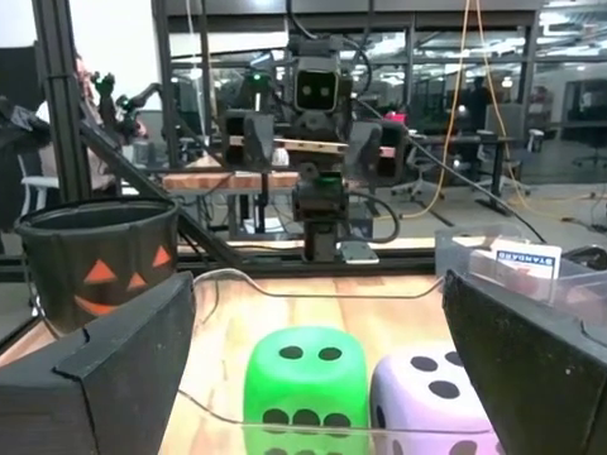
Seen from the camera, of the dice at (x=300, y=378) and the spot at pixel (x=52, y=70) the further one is the spot at pixel (x=52, y=70).
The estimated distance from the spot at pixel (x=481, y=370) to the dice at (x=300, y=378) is 18.8 cm.
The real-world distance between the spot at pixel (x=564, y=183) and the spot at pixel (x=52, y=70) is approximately 523.6 cm.
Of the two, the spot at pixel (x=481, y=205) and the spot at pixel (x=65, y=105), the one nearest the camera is the spot at pixel (x=65, y=105).
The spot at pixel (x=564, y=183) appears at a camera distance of 463.2 cm.
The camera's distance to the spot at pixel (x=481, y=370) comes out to 9.2 cm.
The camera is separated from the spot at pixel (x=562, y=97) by 437.4 cm.
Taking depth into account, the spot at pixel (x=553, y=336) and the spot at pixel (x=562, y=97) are 526.1 cm apart.
